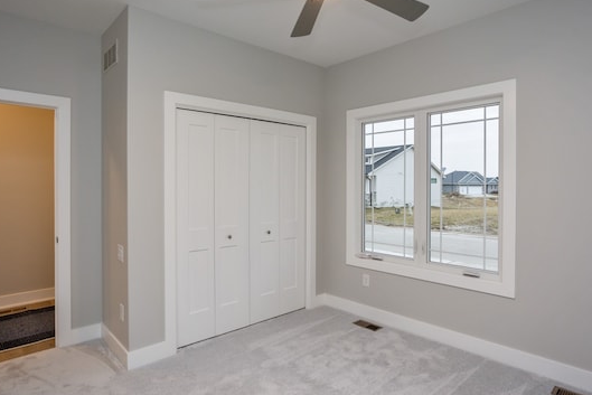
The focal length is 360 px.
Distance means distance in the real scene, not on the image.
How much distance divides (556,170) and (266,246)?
2596mm

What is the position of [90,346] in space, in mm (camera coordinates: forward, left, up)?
(3232, 1804, -1306)

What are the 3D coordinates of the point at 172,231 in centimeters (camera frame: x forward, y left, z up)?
(304, 102, -28)

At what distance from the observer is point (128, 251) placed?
2.84 meters

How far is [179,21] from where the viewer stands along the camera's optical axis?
120 inches

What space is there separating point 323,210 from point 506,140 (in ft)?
6.76

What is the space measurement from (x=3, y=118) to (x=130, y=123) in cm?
250

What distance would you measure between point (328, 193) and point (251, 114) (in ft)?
4.25

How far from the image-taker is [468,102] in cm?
304

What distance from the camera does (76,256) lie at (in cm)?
332

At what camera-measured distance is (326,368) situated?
2749mm

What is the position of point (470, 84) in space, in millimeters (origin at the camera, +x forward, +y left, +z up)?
(2969, -1456, 942)

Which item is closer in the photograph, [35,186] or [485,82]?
[485,82]

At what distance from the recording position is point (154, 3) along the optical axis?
9.07 ft

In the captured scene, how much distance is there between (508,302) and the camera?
9.15ft

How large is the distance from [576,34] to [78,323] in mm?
4592

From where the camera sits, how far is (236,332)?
3454 millimetres

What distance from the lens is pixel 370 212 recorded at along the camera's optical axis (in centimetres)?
389

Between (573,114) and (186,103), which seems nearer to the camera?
(573,114)

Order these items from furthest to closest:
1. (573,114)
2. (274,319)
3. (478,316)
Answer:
(274,319) → (478,316) → (573,114)

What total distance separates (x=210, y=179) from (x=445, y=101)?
2.19m

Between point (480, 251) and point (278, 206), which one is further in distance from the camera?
point (278, 206)

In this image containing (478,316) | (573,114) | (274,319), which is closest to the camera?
(573,114)
